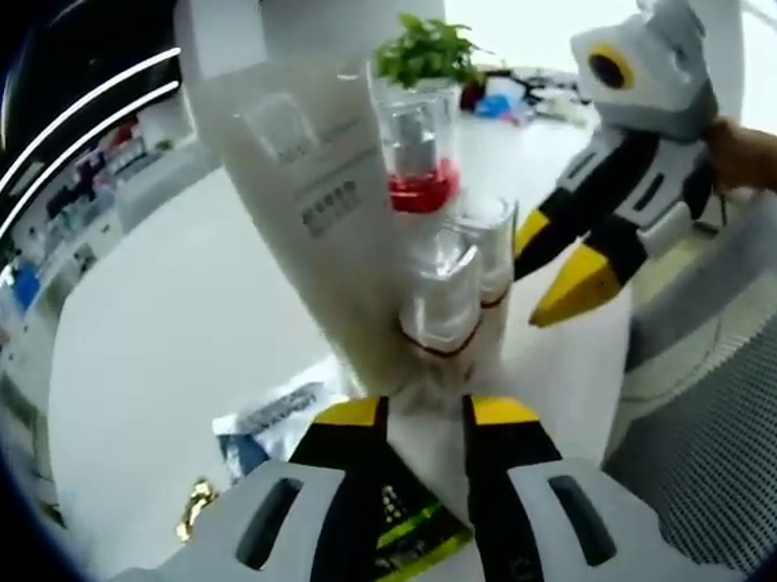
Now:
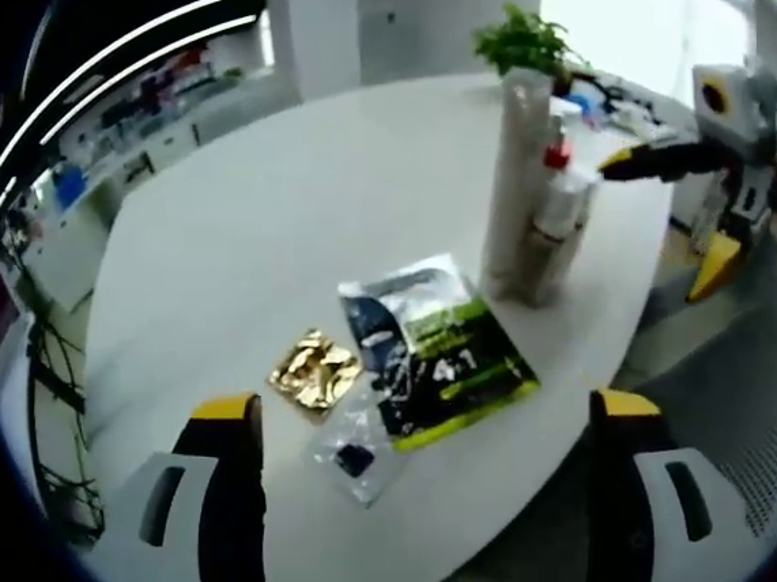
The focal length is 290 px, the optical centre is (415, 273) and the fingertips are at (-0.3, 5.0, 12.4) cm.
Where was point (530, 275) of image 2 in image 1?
[430, 390]
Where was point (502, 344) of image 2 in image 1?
[411, 488]
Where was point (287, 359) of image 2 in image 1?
[187, 511]
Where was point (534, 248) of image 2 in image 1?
[420, 360]
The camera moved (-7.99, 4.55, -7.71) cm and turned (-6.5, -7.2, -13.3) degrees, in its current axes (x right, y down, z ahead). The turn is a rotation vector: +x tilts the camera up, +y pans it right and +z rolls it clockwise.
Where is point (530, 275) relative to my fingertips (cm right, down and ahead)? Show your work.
In image 1: (430, 390)
Lens distortion: too large to triangulate
Depth ≈ 22.0 cm
Right of the camera ≈ 9.2 cm
Down from the camera ≈ 0.1 cm
Offset = (right, down, depth) − fingertips = (9.2, 0.1, 22.0) − (-0.3, 5.0, 12.4) = (9.5, -4.9, 9.6) cm
Between the fingers? no
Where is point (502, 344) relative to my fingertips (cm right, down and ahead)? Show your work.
In image 1: (411, 488)
Lens distortion: too large to triangulate
Depth ≈ 21.9 cm
Right of the camera ≈ 7.0 cm
Down from the camera ≈ 5.7 cm
Offset = (right, down, depth) − fingertips = (7.0, 5.7, 21.9) − (-0.3, 5.0, 12.4) = (7.3, 0.7, 9.5) cm
Between the fingers? no
